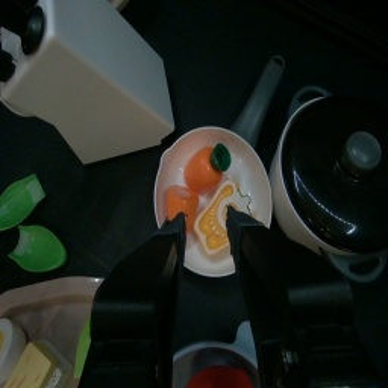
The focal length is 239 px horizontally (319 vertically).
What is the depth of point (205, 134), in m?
0.263
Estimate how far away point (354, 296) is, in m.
0.252
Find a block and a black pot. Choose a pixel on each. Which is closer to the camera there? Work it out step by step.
Block: pixel (90, 76), depth ≈ 18.2 cm
Black pot: pixel (341, 167), depth ≈ 20.2 cm
Compare the depths: 18.2 < 20.2
Answer: block
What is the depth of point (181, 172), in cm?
27.2
